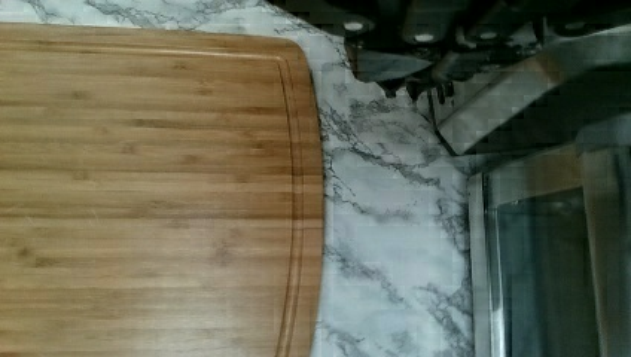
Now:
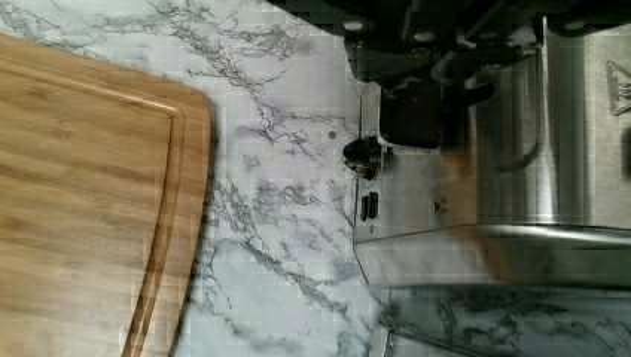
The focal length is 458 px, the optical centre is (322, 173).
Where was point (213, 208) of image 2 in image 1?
[322, 128]
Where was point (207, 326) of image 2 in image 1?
[341, 211]
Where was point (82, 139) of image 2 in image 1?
[220, 91]
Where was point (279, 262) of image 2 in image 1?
[380, 157]
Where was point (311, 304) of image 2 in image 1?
[412, 182]
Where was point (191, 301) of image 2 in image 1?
[325, 195]
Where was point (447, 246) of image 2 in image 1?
[521, 75]
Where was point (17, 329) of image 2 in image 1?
[215, 231]
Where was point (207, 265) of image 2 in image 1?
[329, 169]
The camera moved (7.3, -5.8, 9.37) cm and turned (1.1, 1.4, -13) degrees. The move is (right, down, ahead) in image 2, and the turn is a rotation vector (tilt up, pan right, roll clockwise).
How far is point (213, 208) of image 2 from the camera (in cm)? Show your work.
Same point in image 1: (322, 128)
Lens distortion: small
Corrected for the turn = (322, 128) rotated by (-1.1, -1.4, 13) degrees = (320, 137)
Shift in x = 320 - 213 = 107 px
Pixels from centre = 320 - 322 = -2 px
Depth = (focal length · move right - pixels from centre · move ahead) / shift = (458 · 7.3 - (-2) · 9.37) / 107 = (3343.4 - (-18.74)) / 107 = 3362.14 / 107 = 31.4 cm
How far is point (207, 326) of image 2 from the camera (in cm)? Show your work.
Same point in image 1: (341, 211)
Lens distortion: small
Corrected for the turn = (341, 211) rotated by (-1.1, -1.4, 13) degrees = (320, 222)
Shift in x = 320 - 207 = 113 px
Pixels from centre = 320 - 322 = -2 px
Depth = (focal length · move right - pixels from centre · move ahead) / shift = (458 · 7.3 - (-2) · 9.37) / 113 = (3343.4 - (-18.74)) / 113 = 3362.14 / 113 = 29.8 cm
